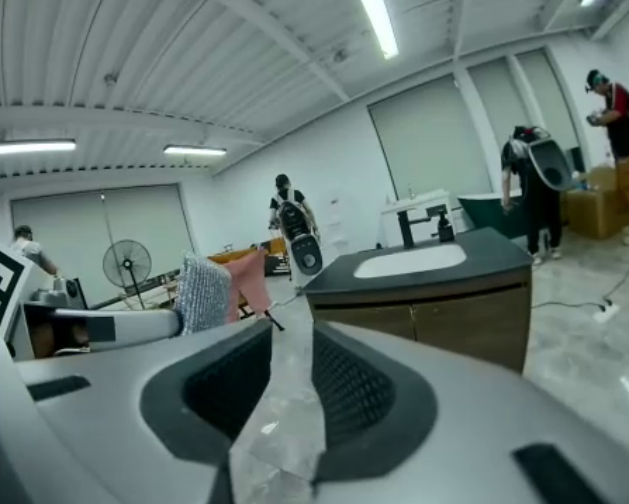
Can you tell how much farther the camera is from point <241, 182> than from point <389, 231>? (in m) approximately 1.44 meters
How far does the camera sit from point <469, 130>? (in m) approximately 2.64 meters
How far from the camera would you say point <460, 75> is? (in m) approximately 2.32 meters
